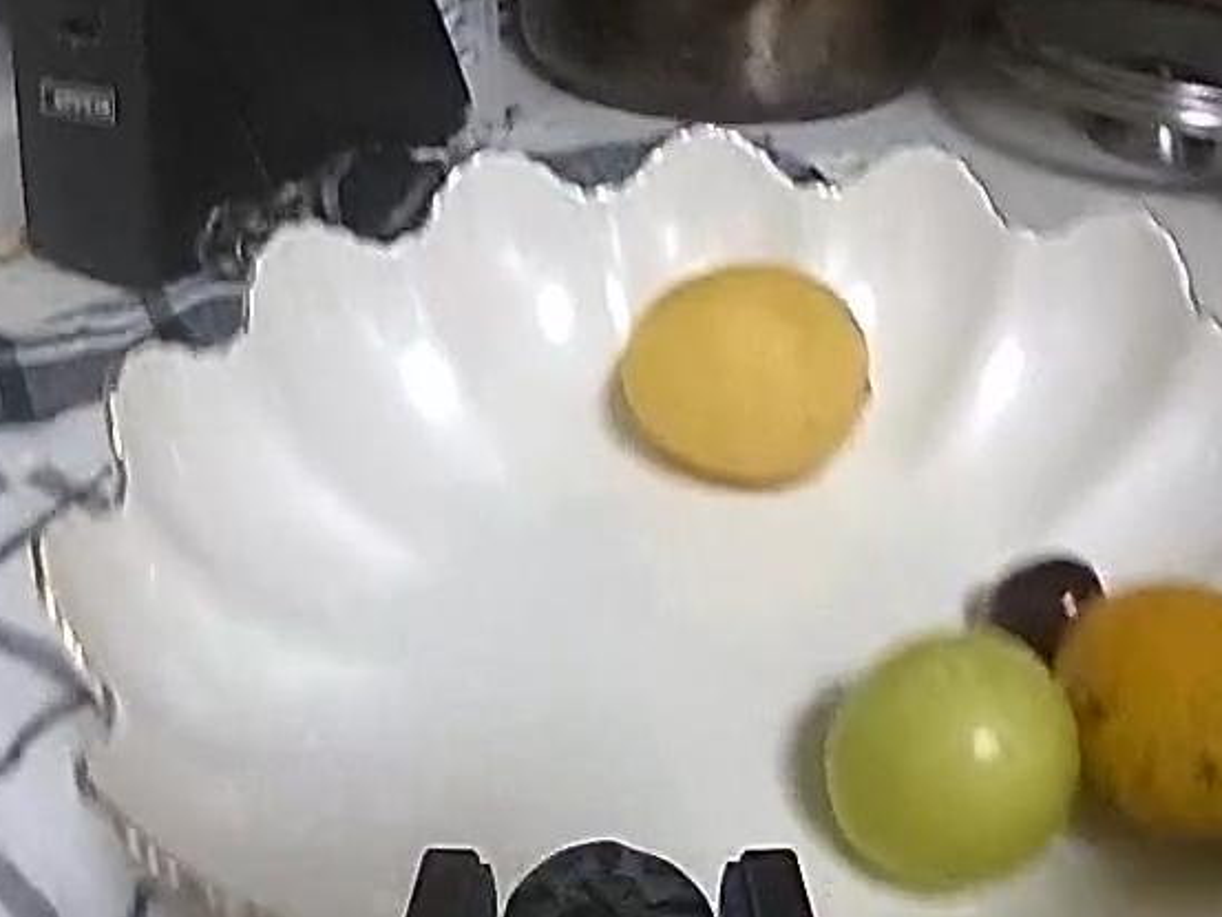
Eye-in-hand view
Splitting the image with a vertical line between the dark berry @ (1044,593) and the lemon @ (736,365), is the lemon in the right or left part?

left

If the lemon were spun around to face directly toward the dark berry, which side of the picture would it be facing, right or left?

right

